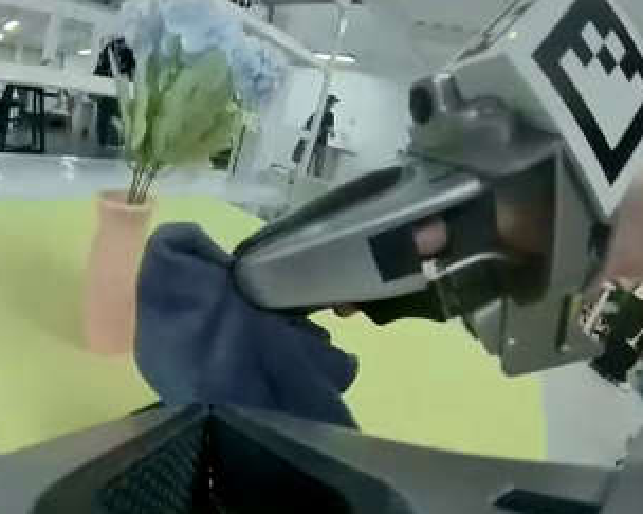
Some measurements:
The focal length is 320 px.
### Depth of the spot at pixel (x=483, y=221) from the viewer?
4.6 inches

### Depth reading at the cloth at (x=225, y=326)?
5.5 inches

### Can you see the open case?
No

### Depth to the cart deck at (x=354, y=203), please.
No cart deck in this image

